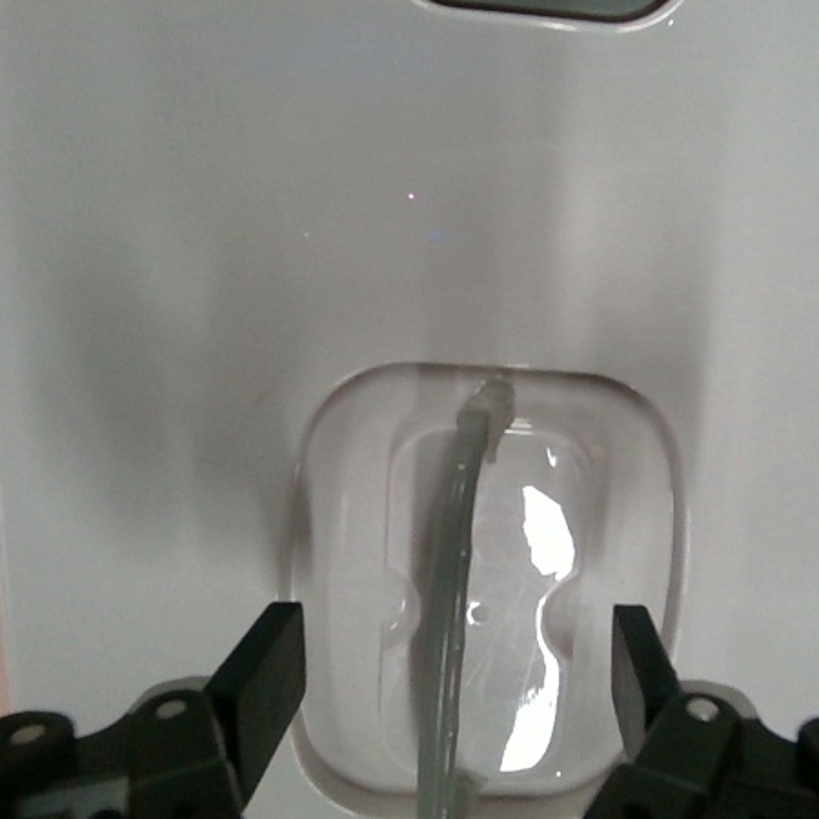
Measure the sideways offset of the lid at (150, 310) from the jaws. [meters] About 0.077 meters left, I think.
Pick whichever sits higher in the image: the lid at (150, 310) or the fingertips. In the image, the lid at (150, 310) appears higher than the fingertips.
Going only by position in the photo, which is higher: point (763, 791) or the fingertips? In the photo, the fingertips appear higher than point (763, 791).
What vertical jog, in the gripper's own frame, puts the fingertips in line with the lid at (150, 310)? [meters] You'd move 0.081 meters up.
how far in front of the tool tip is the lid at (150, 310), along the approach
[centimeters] 1.7 centimeters in the pointing direction.
